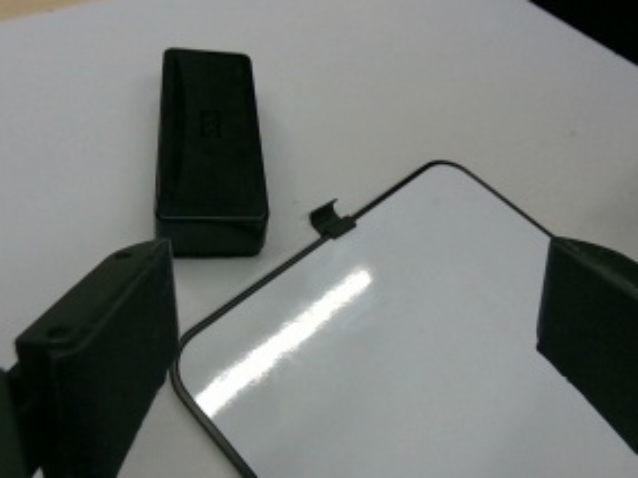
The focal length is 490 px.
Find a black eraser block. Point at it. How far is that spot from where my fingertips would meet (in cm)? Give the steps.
Where the fingertips would meet: at (361, 262), depth ≈ 11.4 cm
Black eraser block: at (213, 213), depth ≈ 21.3 cm
Forward = object depth - fingertip depth = 21.3 - 11.4 = 9.9 cm
Right of the fingertips ≈ -5.6 cm
Down from the fingertips ≈ -1.5 cm
Distance = sqrt(forward^2 + right^2 + down^2) = sqrt(9.9^2 + (-5.6)^2 + (-1.5)^2) = 11.5 cm
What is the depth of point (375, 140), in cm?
30.5
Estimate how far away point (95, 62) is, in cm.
29.7
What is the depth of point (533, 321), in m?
0.237
